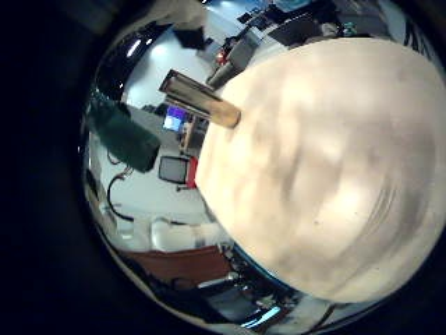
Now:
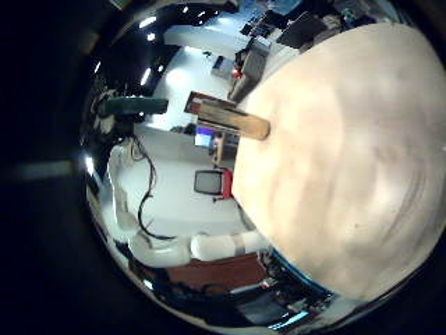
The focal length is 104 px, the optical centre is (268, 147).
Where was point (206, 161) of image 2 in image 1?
[173, 146]
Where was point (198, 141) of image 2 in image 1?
[167, 124]
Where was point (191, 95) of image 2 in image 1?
[170, 73]
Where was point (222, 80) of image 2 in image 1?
[205, 63]
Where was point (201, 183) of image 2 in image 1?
[166, 170]
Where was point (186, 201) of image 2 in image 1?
[149, 188]
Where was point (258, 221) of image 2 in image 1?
[219, 213]
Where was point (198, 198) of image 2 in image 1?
[162, 186]
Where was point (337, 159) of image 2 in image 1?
[303, 157]
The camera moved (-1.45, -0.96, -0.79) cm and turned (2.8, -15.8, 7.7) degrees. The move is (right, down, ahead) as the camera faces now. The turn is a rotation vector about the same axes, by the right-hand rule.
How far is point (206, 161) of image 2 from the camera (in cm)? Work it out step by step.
Same point in image 1: (173, 146)
Lens distortion: too large to triangulate
Estimated depth ≈ 219.3 cm
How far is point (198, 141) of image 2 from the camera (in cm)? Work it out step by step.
Same point in image 1: (167, 124)
Lens distortion: too large to triangulate
Estimated depth ≈ 175.1 cm
